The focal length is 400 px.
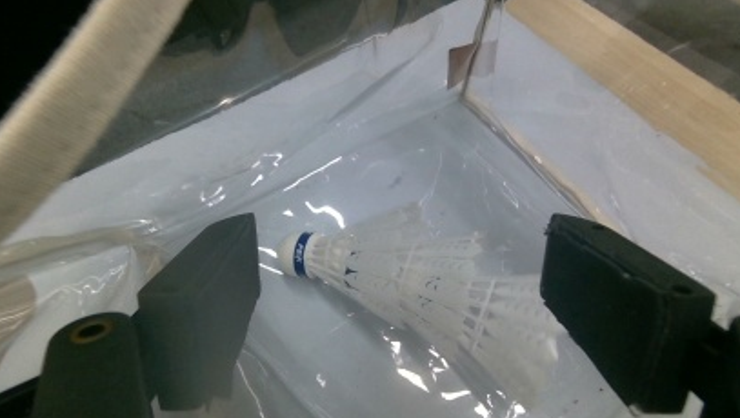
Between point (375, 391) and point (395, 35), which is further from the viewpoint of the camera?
point (395, 35)

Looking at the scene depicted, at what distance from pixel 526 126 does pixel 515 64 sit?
62mm

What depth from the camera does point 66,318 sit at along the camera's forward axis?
0.716 ft

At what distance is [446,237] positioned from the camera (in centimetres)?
24.0

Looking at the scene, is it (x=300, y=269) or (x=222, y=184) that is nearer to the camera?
(x=300, y=269)

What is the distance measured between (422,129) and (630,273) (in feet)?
0.718

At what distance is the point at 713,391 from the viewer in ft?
0.202

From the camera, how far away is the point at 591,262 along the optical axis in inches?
3.15

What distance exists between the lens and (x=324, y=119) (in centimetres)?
28.6

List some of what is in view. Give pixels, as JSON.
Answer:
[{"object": "shuttlecock", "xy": [417, 288]}]

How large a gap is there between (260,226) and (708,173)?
293mm

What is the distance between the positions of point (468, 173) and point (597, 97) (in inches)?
4.82

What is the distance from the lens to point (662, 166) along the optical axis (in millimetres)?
262

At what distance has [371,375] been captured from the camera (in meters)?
0.204

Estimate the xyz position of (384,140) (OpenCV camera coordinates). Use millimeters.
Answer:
(10, -47, 275)

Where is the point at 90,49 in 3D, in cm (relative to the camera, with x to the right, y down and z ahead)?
(-3.3, -1.9, 4.6)

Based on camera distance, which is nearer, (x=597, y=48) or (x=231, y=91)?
(x=231, y=91)

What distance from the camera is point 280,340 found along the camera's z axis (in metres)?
0.210
